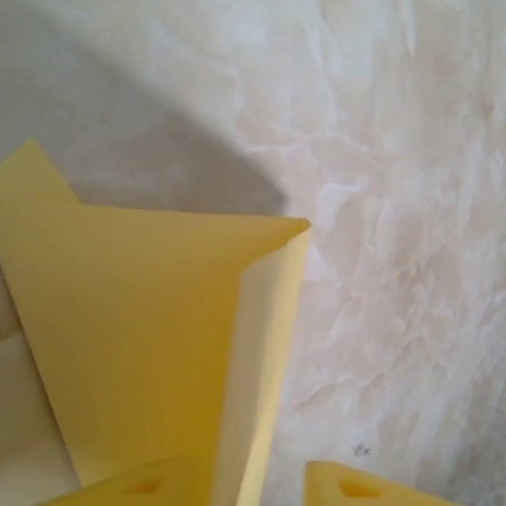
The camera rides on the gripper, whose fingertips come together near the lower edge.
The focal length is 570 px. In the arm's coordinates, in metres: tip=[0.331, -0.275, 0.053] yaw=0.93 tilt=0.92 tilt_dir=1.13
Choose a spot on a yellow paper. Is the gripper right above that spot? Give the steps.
Yellow paper: at (159, 313)
Going straight down, the gripper lands at: (135, 427)
Offset right in the image ~ 0.006 m
Offset up in the image ~ 0.022 m
Image right, in the arm's axes = (cos(yaw), sin(yaw)) = (cos(0.93), sin(0.93)) = (0.598, 0.802)
Image up, in the arm's axes = (-sin(yaw), cos(yaw)) = (-0.802, 0.598)
Move = offset right * image right + offset up * image up = 0.006 * (0.598, 0.802) + 0.022 * (-0.802, 0.598) = (-0.014, 0.018) m
Goal = tip + move = (0.331, -0.275) + (-0.014, 0.018) = (0.317, -0.257) m
Length of the move = sqrt((-0.014)**2 + 0.018**2) = 0.023 m
Lined up (within 0.02 m)? 0.023 >= 0.02, so no
